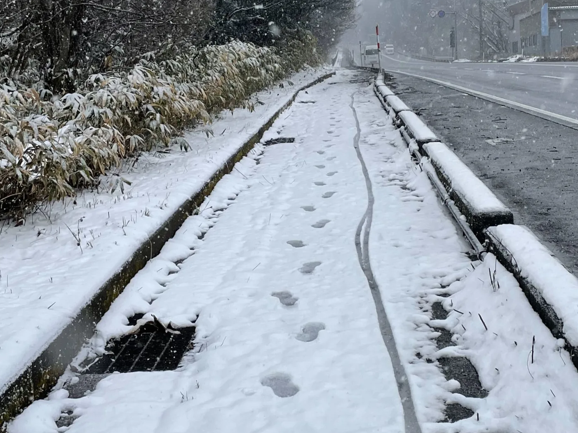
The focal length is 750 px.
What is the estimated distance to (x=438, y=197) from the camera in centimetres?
559

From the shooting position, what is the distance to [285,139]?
32.4ft

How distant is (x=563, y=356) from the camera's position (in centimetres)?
256

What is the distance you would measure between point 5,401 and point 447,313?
6.29 feet

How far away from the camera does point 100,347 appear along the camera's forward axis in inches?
135

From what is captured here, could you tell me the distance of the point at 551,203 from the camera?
526 cm

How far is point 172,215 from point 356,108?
28.1ft

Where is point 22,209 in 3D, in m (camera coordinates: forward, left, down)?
(5.33, 1.81, -0.04)

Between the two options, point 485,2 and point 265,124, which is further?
point 485,2

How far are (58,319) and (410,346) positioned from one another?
1505mm

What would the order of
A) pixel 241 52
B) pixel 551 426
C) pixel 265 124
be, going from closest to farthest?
1. pixel 551 426
2. pixel 265 124
3. pixel 241 52

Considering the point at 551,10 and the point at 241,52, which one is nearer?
the point at 241,52

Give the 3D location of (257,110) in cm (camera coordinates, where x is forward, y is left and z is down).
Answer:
(1244, 49, -171)

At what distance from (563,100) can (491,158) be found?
606 cm

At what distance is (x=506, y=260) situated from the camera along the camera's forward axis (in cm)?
358

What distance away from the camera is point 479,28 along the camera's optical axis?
67.3 meters

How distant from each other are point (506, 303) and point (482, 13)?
227ft

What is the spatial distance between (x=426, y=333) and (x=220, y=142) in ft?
18.7

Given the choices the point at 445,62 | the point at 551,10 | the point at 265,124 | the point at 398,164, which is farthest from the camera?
the point at 551,10

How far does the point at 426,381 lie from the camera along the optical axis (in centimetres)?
274

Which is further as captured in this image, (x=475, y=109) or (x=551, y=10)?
(x=551, y=10)

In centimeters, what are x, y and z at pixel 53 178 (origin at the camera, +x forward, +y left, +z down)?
(521, 157, -24)

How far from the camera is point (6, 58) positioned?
7.73 m
